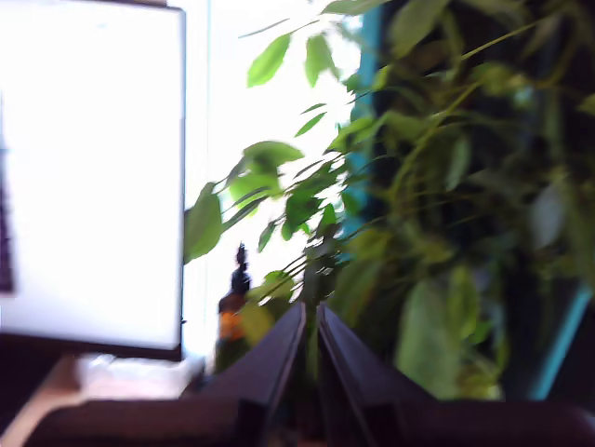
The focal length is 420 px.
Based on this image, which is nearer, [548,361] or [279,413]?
[279,413]

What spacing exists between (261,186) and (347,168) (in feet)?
0.318

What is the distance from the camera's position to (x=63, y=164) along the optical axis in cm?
36.9

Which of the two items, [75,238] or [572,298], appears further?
[572,298]

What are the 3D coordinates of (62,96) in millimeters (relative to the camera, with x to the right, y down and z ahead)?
(-199, -105, 352)

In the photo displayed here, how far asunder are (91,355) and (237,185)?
0.227 metres

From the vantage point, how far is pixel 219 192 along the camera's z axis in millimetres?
400

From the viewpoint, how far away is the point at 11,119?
14.01 inches

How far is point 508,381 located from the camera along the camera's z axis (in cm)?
56.0

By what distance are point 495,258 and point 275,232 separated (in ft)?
0.770

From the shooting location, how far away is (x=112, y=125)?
14.17 inches

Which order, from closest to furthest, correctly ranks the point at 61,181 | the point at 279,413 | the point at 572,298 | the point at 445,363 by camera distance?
1. the point at 279,413
2. the point at 445,363
3. the point at 61,181
4. the point at 572,298

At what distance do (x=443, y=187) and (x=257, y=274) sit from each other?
0.241 meters

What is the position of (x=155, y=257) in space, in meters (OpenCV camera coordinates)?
(-0.138, 0.032, 0.397)

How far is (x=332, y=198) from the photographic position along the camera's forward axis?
46.8 cm

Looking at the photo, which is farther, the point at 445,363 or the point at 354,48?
the point at 354,48

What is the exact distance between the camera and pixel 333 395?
0.096 m

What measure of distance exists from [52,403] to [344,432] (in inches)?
21.20

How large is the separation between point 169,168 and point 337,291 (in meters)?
0.223

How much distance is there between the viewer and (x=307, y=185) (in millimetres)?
461

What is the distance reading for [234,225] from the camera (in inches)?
19.63

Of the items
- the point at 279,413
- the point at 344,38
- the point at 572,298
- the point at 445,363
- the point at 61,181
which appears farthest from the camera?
the point at 572,298

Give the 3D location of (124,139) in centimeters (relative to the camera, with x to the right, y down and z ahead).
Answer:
(-15.3, -7.2, 36.3)
